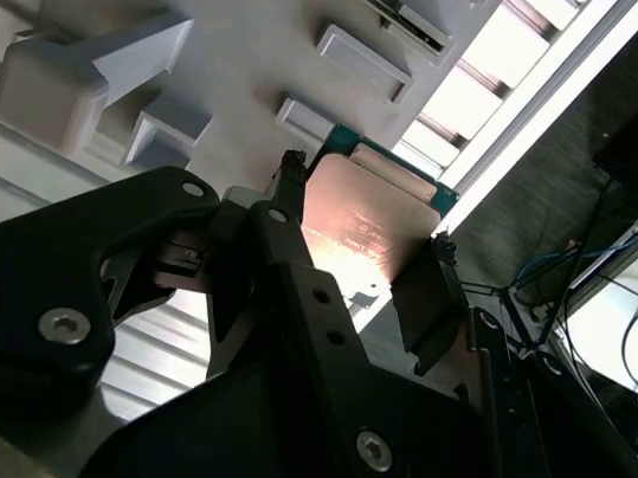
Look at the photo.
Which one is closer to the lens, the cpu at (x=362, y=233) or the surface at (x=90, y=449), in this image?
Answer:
The surface at (x=90, y=449).
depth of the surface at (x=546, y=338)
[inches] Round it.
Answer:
42 in.
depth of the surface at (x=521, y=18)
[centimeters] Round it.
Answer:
27 cm.
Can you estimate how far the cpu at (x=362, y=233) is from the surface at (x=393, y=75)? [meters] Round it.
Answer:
0.15 m.
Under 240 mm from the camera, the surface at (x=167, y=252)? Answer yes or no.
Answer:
Yes.
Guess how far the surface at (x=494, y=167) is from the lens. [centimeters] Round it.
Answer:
32 cm.
